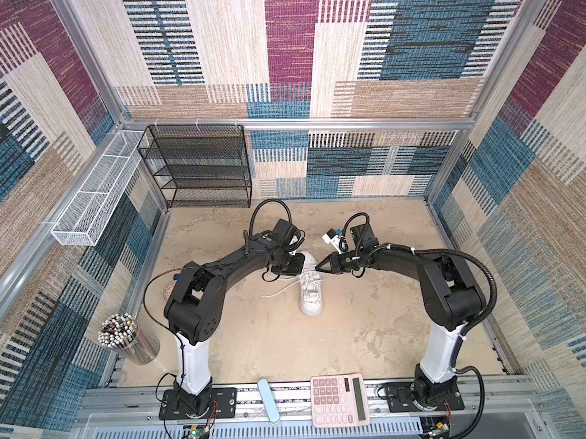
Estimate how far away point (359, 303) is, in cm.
92.7
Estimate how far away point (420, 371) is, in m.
0.677
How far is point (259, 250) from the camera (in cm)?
65.5
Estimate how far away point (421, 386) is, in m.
0.664
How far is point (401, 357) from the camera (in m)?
0.820
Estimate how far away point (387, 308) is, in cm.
91.5
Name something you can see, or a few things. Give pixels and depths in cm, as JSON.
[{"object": "pink calculator", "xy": [345, 395], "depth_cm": 73.9}]
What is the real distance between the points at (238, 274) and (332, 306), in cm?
44.4
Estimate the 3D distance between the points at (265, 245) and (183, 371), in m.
0.327
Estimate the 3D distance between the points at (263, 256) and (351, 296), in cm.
43.0
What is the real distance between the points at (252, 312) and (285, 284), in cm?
14.7
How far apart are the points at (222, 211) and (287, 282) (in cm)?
44.3
